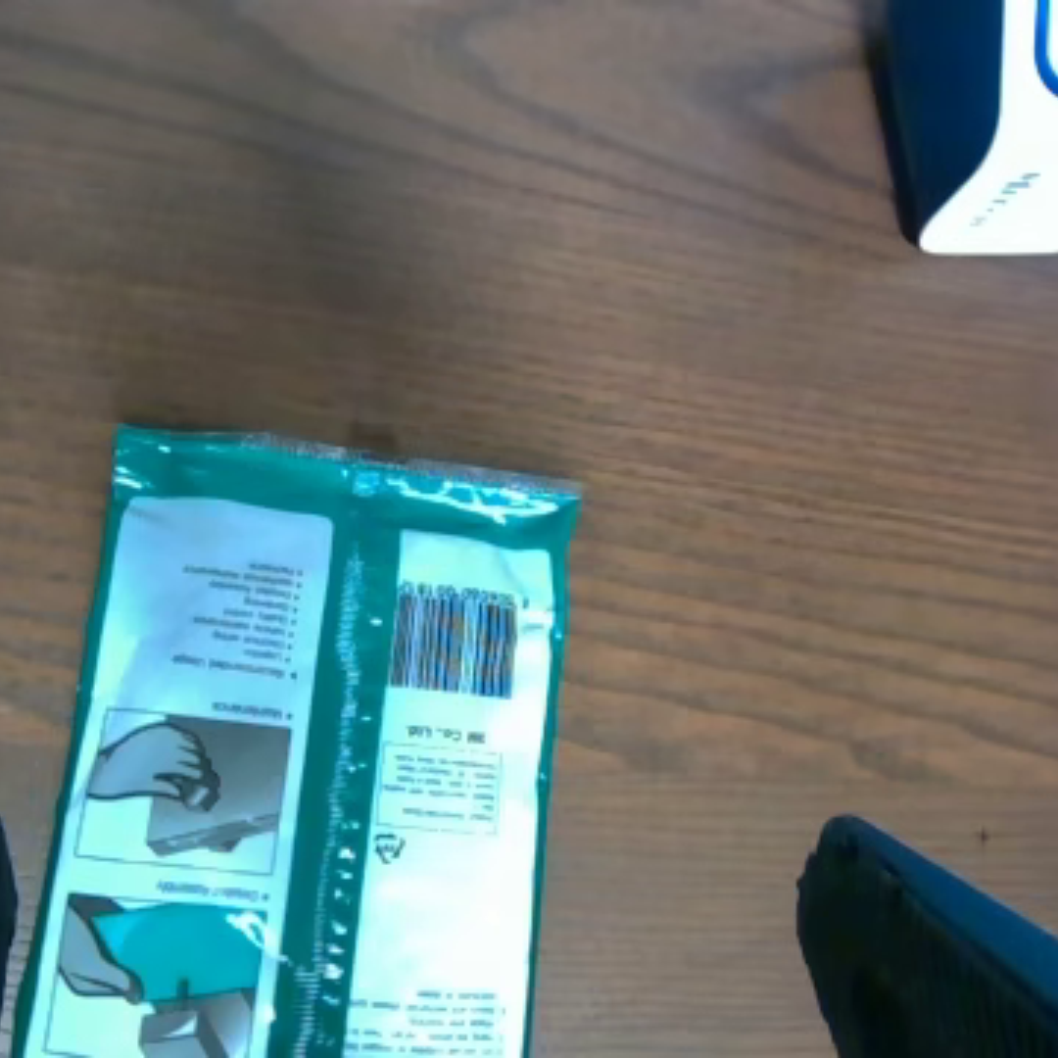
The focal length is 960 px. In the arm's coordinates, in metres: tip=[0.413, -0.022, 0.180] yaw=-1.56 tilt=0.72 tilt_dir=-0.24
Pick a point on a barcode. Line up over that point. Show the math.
Barcode: pixel (454, 621)
Spot straight below the gripper: (272, 800)
Error right in the image ~ 0.051 m
Error up in the image ~ 0.050 m
Image right, in the arm's axes = (cos(yaw), sin(yaw)) = (cos(-1.56), sin(-1.56)) = (0.011, -1.000)
Image up, in the arm's axes = (-sin(yaw), cos(yaw)) = (1.000, 0.011)
Move = error right * image right + error up * image up = 0.051 * (0.011, -1.000) + 0.050 * (1.000, 0.011) = (0.051, -0.050) m
Target = tip + move = (0.413, -0.022) + (0.051, -0.050) = (0.464, -0.072) m
Distance to move = sqrt(0.051**2 + (-0.050)**2) = 0.071 m
Lined up before moving (within 0.02 m)? 0.071 >= 0.02, so no
